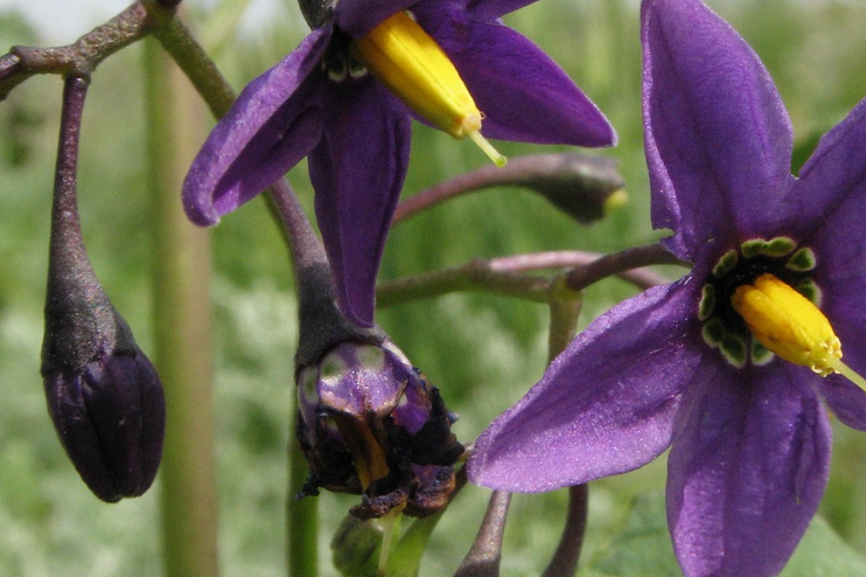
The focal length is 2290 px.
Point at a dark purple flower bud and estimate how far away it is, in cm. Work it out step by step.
Position in the image: (93, 352)
Endpoints: (68, 81), (120, 499)
Size in the image = sqrt((120 - 68)^2 + (499 - 81)^2) = 421 px
True size: about 1.2 cm
Distance from the camera = focal length * true size / size in the image = 2290 * 1.2 / 421 = 6.5 cm
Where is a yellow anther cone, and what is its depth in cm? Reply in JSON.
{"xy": [424, 78], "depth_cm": 6.6}
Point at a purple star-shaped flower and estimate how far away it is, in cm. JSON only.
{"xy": [804, 249], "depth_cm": 7.0}
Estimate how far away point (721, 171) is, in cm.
6.8
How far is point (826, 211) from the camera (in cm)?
6.9
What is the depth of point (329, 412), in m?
0.066
